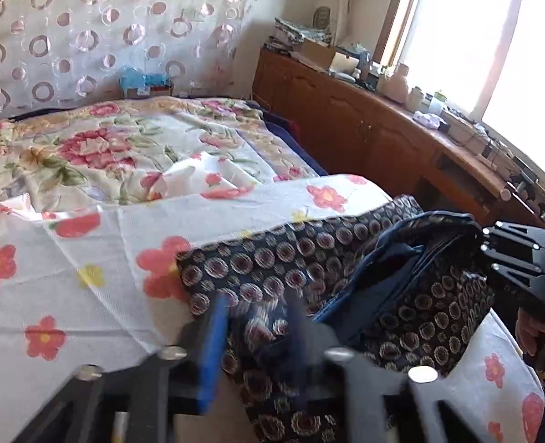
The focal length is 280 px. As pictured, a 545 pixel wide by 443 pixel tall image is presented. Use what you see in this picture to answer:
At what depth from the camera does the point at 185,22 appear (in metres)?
1.414

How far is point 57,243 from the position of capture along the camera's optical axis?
0.616 feet

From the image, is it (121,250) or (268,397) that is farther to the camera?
(121,250)

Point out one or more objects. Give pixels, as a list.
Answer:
- dark patterned garment [376, 272]

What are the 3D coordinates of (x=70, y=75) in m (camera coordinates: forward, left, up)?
(1.226, 1.221, 0.924)

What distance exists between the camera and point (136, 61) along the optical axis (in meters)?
1.432

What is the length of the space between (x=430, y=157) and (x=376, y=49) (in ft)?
3.098

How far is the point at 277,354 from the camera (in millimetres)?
133

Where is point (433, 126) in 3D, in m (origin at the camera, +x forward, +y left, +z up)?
(1.160, -0.791, 0.470)

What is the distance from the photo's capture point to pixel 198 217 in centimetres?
25.8

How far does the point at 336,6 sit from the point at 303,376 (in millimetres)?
2181

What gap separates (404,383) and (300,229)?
18.2cm

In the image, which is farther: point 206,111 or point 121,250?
point 206,111

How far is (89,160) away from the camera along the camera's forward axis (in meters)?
0.693

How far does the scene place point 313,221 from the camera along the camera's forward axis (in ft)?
0.826

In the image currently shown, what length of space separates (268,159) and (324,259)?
756 mm

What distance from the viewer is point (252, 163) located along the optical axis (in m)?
0.893

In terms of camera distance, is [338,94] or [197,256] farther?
[338,94]
